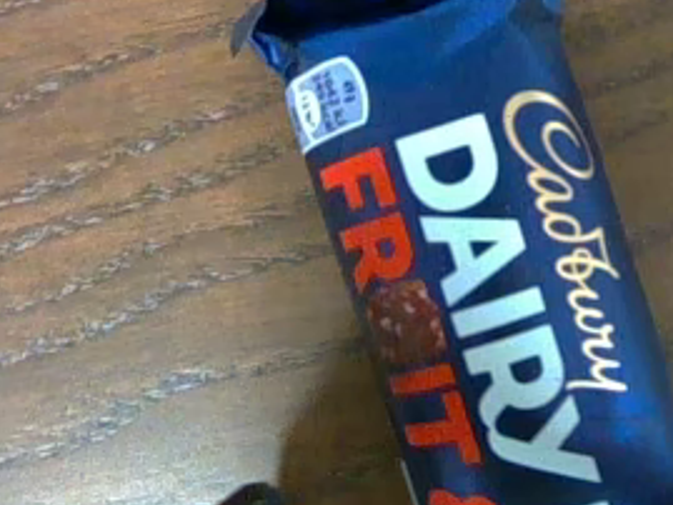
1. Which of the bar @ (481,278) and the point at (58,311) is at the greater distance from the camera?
The point at (58,311)
